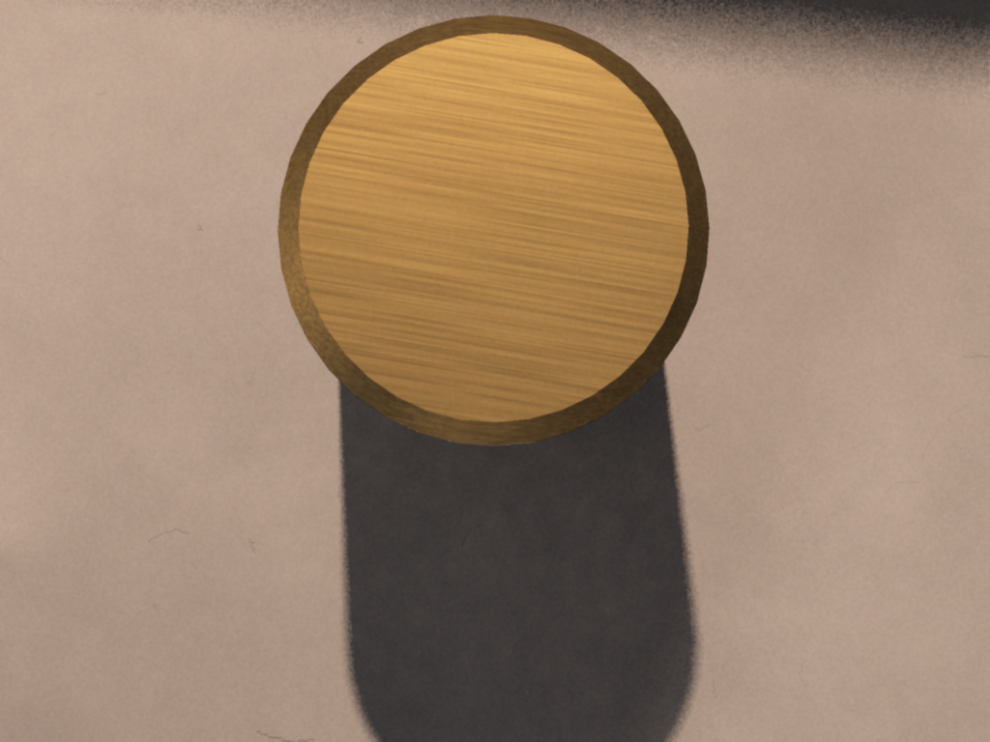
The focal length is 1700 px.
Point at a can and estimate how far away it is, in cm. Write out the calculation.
Pixel: (493, 230)
Endpoints: (341, 78), (645, 382)
Span in pixels = sqrt((645 - 341)^2 + (382 - 78)^2) = 430 px
Physical span ≈ 7.3 cm
Distance from the camera = focal length * physical span / span in pixels = 1700 * 7.3 / 430 = 28.9 cm
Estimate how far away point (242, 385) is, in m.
0.40
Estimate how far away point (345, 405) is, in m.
0.40
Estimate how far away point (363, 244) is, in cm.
28.7
